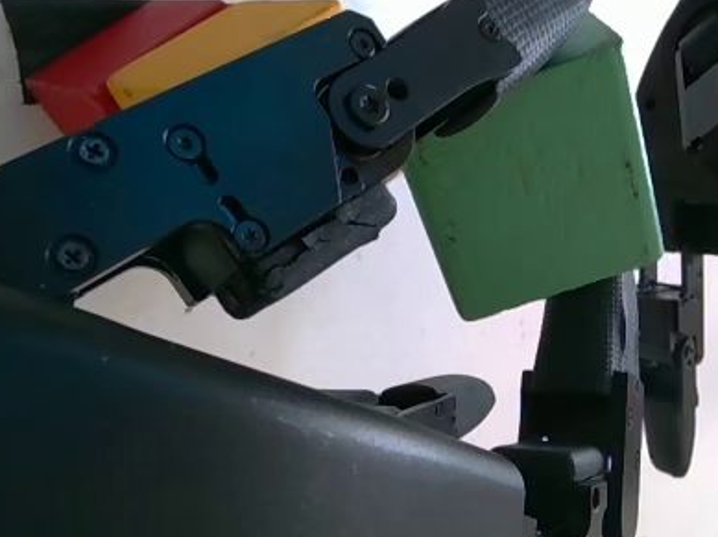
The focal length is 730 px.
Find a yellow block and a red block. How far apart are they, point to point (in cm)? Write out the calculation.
Yellow block: pixel (246, 26), depth: about 18.2 cm
Red block: pixel (69, 89), depth: about 19.4 cm
Offset in the image plane: about 5.3 cm
Depth offset = 19.4 - 18.2 = 1.2 cm
Straight-line distance = sqrt(offset in the image plane^2 + depth offset^2) = sqrt(5.3^2 + 1.2^2) = 5.4 cm
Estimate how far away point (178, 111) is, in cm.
7.8
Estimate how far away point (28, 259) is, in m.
0.069
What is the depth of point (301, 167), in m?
0.085
